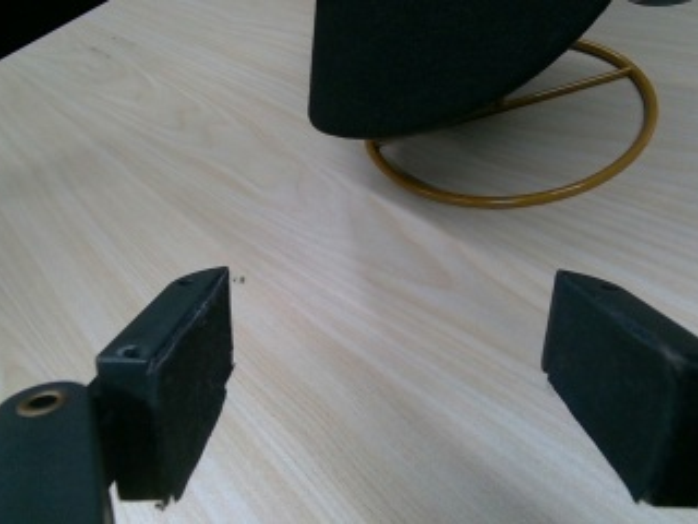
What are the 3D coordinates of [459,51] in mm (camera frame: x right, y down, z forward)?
(33, -63, 141)

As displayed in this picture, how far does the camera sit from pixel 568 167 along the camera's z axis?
239 millimetres

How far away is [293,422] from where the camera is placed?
0.19m

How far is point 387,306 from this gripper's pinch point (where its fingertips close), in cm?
9.9

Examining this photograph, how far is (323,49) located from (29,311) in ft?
0.71

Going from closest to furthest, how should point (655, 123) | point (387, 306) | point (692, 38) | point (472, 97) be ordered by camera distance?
point (472, 97), point (387, 306), point (655, 123), point (692, 38)

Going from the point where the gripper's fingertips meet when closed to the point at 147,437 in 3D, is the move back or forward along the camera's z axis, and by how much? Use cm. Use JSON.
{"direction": "back", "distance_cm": 4.6}

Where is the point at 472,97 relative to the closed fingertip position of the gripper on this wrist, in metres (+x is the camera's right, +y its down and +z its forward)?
(0.030, -0.055, 0.029)

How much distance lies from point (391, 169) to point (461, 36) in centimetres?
12.3

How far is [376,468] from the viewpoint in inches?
6.67

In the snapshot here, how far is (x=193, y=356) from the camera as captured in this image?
0.08 metres

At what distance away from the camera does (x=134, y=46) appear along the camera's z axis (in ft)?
1.53

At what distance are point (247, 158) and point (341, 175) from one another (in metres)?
0.07

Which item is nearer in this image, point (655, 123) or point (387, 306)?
point (387, 306)

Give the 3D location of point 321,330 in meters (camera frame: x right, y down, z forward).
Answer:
(-0.012, 0.031, 0.210)

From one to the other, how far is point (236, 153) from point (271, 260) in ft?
0.33

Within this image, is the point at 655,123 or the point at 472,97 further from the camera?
the point at 655,123

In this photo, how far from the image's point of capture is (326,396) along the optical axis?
0.19m

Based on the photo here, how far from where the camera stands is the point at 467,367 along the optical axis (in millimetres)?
185

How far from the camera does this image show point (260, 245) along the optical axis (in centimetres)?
25.2

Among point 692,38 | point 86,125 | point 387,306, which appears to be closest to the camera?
point 387,306

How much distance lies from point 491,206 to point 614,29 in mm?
172

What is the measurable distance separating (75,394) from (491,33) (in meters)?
0.14

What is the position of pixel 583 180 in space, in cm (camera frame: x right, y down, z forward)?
(11.2, -3.9, 22.8)

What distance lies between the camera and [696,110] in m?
0.24

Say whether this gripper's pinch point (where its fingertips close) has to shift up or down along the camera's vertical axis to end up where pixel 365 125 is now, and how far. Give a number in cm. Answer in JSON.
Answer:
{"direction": "up", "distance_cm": 5.5}

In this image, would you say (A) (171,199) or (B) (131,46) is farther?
(B) (131,46)
